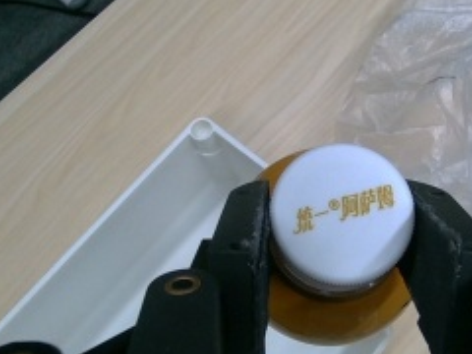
Do you know how wide the white cap is? Answer in centimeters. Round it. Digits only.
Answer: 3
how far is it the white tray at (77, 309) to the white cap at (341, 197)
Answer in centimeters. Round it. Digits only.
Answer: 32
Depth estimate for the white tray, please. Answer in centimeters. Round it. Digits only.
Answer: 34
